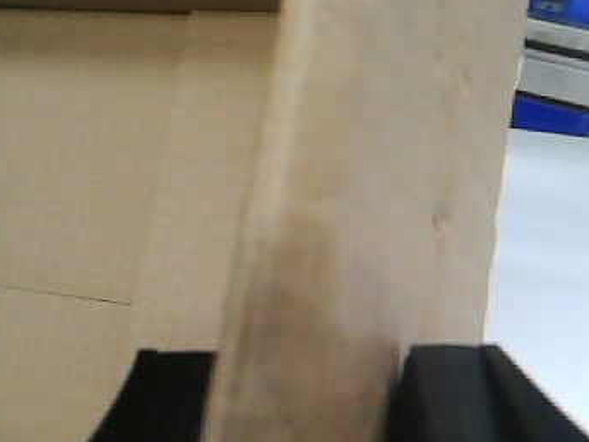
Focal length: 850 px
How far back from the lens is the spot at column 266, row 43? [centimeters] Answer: 35.5 cm
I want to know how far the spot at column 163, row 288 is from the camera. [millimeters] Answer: 352 mm
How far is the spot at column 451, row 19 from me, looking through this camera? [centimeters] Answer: 13.4 cm
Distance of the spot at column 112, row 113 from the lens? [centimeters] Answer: 37.1 cm
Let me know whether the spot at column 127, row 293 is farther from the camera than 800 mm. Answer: nope
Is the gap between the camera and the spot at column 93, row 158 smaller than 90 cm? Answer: yep
